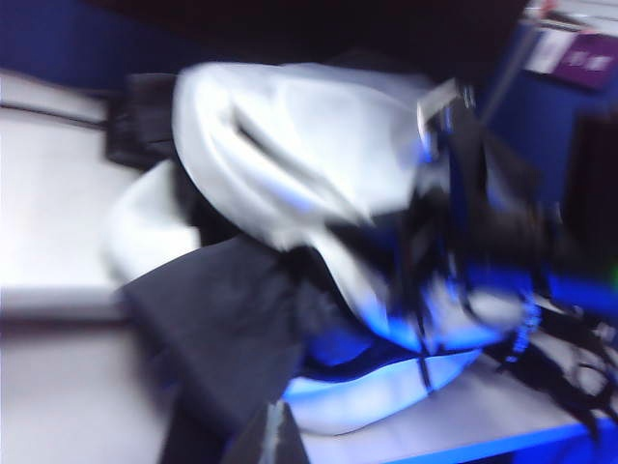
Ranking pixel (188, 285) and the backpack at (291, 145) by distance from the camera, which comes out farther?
backpack at (291, 145)
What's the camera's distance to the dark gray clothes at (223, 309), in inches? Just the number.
10.5
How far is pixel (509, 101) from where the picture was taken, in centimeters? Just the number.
93.1
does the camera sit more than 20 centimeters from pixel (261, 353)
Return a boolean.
true
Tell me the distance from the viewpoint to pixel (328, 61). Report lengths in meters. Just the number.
0.529
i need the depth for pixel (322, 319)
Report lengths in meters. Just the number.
0.284
